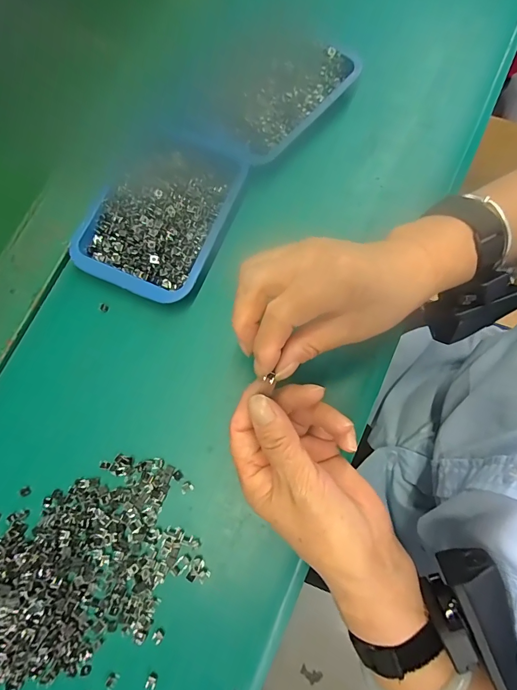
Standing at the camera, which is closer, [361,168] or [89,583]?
[89,583]

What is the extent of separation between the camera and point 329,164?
345 millimetres

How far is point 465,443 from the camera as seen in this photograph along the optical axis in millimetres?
286

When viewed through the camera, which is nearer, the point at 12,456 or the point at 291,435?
the point at 291,435

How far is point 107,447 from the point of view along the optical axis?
305 millimetres

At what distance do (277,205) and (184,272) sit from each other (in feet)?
0.339

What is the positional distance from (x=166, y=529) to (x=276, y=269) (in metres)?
0.218

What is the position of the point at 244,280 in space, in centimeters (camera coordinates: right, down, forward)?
(-0.8, -3.6, 20.6)

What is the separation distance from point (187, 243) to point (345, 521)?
0.823ft

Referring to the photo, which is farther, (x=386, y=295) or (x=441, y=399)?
(x=441, y=399)

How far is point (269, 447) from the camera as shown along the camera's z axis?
0.703 ft

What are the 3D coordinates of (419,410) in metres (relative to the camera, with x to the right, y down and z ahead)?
(0.178, 0.073, 0.411)

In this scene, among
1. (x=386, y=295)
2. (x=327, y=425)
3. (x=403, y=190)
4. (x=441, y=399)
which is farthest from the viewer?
(x=441, y=399)

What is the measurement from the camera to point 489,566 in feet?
0.674

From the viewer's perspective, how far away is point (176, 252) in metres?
0.326

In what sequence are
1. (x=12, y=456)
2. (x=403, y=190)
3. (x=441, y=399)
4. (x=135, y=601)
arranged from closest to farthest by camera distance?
(x=135, y=601) → (x=12, y=456) → (x=403, y=190) → (x=441, y=399)

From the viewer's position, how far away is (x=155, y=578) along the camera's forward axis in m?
0.278

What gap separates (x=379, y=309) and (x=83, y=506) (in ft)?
0.877

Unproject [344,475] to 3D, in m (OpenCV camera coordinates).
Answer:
(0.057, 0.087, 0.246)

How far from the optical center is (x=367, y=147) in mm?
351

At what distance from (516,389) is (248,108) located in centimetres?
31.4

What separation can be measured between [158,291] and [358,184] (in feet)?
0.686

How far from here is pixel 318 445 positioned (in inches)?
10.14
